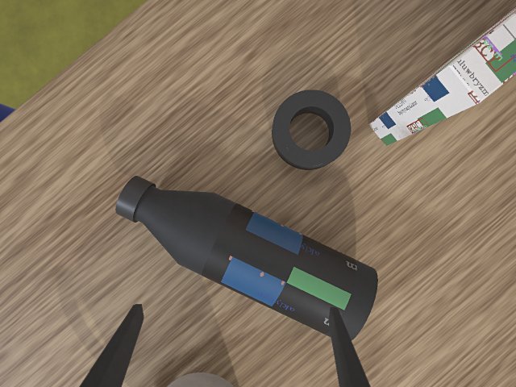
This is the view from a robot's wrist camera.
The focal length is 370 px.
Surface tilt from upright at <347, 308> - 88°
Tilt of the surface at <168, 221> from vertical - 67°
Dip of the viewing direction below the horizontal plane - 88°
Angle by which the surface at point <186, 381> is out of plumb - 3°
